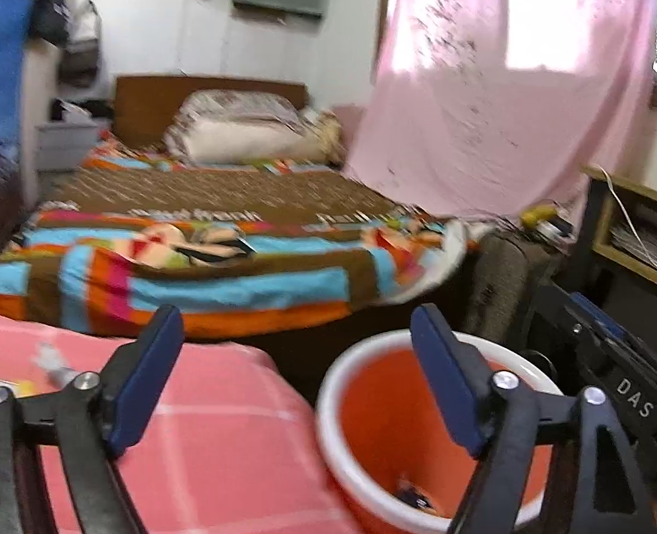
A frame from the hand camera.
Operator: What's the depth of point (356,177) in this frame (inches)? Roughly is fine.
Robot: ~69 inches
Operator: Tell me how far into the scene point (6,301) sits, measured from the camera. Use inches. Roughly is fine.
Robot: ~15 inches
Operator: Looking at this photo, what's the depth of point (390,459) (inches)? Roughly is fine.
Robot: ~18 inches
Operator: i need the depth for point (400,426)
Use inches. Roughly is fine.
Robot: ~17 inches
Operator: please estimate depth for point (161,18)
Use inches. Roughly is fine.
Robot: ~69 inches
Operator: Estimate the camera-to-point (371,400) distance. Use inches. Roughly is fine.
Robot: ~15 inches
